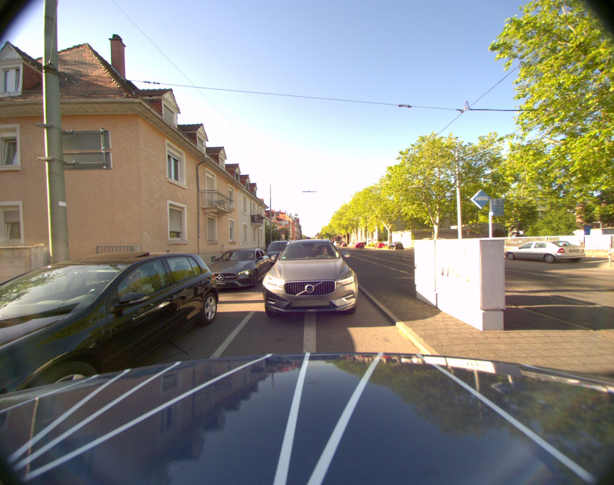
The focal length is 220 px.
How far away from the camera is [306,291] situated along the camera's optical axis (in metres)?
3.76

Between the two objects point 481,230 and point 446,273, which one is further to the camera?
point 481,230

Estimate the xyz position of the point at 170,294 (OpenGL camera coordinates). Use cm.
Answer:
(-204, -74, -321)

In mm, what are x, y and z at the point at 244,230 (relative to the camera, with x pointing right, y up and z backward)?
(-7021, 1542, -23734)

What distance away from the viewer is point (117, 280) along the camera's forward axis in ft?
8.77

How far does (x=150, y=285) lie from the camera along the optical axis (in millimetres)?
3063

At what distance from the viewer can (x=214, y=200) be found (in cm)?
1668

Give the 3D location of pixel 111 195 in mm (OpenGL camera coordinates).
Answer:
(-8391, 2107, -9185)

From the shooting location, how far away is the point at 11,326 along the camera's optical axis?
7.15 feet

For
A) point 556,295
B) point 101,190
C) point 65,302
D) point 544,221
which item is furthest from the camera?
point 544,221

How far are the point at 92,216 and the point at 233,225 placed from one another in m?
11.8

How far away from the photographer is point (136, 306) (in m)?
2.79

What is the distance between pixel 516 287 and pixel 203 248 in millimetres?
15771

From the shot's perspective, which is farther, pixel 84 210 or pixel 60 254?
pixel 84 210

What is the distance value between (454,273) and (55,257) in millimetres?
9573

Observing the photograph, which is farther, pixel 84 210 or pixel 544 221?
pixel 544 221

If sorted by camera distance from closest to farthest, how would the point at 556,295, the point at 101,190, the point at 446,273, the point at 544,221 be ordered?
the point at 446,273, the point at 556,295, the point at 101,190, the point at 544,221

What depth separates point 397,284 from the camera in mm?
7613

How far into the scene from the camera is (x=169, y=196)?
1129cm

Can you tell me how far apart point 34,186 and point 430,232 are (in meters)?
50.2

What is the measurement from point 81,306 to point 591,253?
25.8 meters

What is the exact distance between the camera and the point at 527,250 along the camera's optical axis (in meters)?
15.1

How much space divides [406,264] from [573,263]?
406 inches
